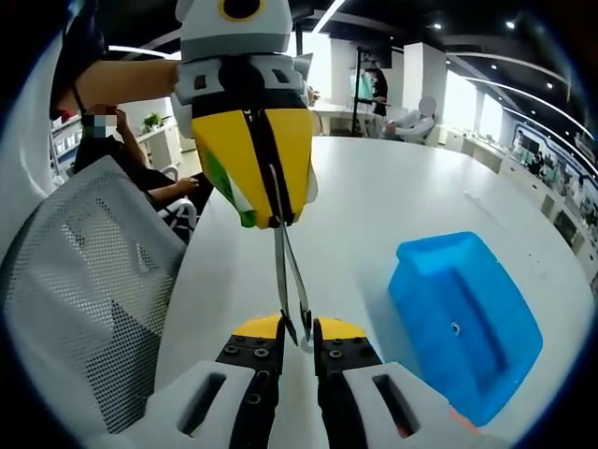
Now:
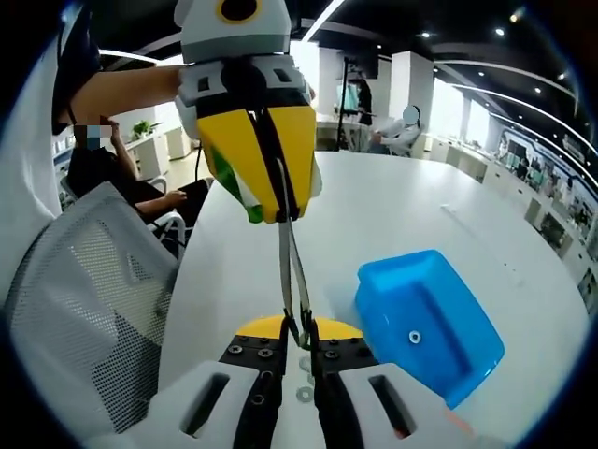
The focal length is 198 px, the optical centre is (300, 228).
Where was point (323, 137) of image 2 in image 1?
[337, 128]
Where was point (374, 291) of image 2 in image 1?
[415, 272]
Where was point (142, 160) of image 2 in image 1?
[153, 152]
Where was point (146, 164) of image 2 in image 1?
[157, 155]
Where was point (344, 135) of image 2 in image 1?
[358, 125]
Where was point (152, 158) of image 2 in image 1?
[164, 150]
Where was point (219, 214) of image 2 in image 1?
hidden
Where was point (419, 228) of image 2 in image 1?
[446, 213]
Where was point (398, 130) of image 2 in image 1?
[413, 121]
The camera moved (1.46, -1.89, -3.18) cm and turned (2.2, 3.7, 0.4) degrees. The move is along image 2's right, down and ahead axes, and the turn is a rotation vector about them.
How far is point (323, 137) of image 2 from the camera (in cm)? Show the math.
Match in image 1: (337, 128)
Lens distortion: too large to triangulate
Depth by eye ~ 239.8 cm
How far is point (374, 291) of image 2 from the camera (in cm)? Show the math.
Match in image 1: (415, 272)
Lens distortion: too large to triangulate
Depth by eye ~ 16.3 cm
